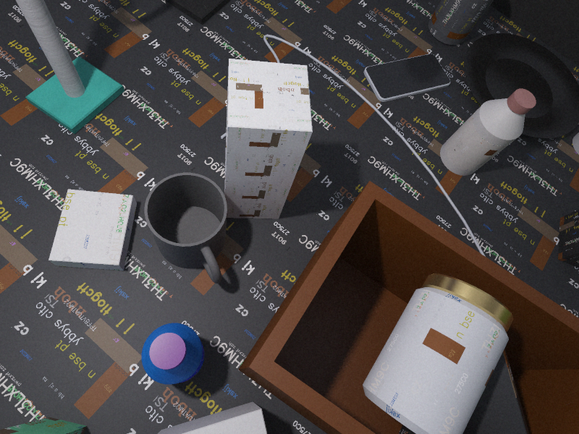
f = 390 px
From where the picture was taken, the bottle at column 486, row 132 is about 52 centimeters away.
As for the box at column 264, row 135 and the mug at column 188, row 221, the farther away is the mug.
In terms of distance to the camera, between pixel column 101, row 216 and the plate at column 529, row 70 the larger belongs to the plate at column 529, row 70.
